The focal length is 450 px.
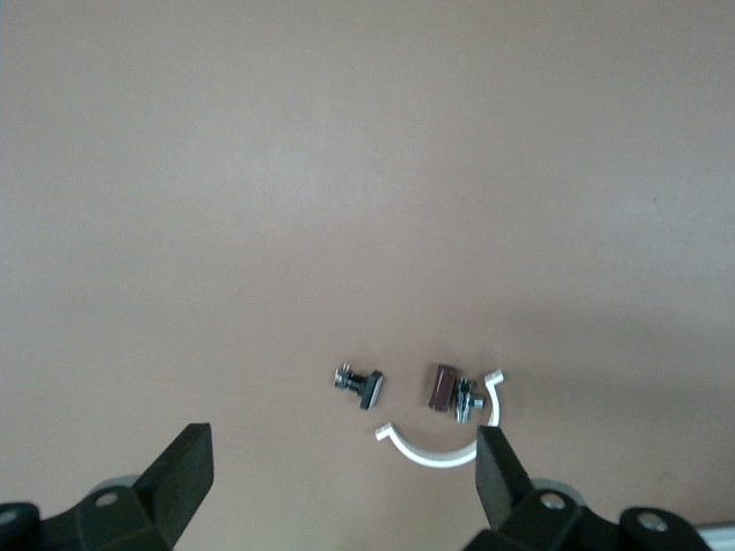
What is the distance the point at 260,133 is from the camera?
2.078 feet

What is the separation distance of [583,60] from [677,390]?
45.7cm

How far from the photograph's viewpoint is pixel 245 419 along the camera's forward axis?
67.8 cm

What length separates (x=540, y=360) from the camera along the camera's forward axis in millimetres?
618

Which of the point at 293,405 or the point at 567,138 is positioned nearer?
the point at 567,138

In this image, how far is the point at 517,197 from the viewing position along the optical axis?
1.972 ft

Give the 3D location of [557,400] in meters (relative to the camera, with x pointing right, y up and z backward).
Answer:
(0.265, -0.175, -0.621)

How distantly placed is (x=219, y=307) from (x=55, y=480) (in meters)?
0.41

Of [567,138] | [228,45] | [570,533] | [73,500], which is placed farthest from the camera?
[73,500]

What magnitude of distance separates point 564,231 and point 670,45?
261 mm

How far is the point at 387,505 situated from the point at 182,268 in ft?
1.53

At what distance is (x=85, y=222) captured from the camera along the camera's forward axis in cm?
67.7

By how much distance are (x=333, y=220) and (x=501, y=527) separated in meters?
0.56

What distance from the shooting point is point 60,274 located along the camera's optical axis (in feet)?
2.27

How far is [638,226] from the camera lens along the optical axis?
58.6 centimetres

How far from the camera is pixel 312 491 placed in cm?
67.7

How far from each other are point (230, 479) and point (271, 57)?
62.6 cm

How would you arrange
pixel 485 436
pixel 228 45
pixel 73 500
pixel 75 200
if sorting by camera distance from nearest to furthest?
pixel 485 436, pixel 228 45, pixel 75 200, pixel 73 500

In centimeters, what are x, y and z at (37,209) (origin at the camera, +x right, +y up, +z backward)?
(-50.2, 10.1, -68.4)

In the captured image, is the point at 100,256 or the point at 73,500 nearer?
the point at 100,256

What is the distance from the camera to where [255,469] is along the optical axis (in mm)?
685

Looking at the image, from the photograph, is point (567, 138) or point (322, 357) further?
point (322, 357)

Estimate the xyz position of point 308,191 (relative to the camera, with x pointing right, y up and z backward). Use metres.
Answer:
(-0.082, 0.117, -0.633)
